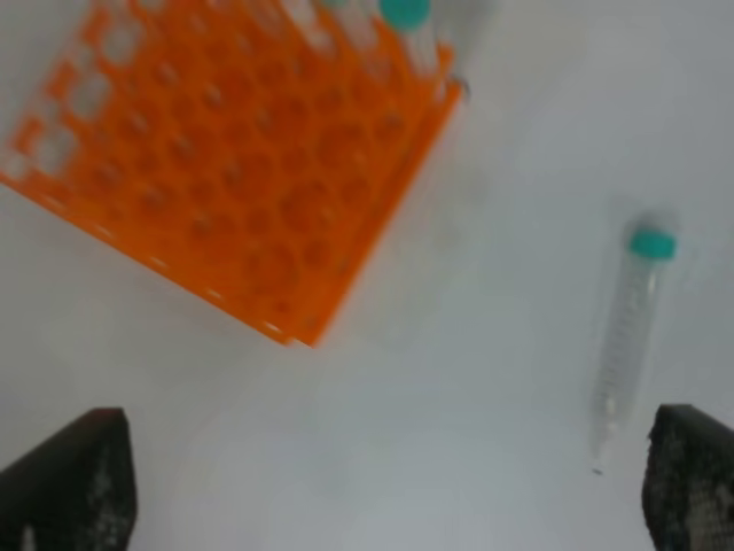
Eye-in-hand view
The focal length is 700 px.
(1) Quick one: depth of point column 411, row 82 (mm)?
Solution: 352 millimeters.
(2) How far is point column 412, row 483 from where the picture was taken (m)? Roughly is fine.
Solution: 0.37 meters.
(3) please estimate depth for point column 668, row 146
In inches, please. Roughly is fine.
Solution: 15 inches.
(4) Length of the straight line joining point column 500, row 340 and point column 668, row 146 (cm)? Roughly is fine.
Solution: 14 centimeters.
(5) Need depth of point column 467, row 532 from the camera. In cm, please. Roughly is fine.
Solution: 36 centimeters.
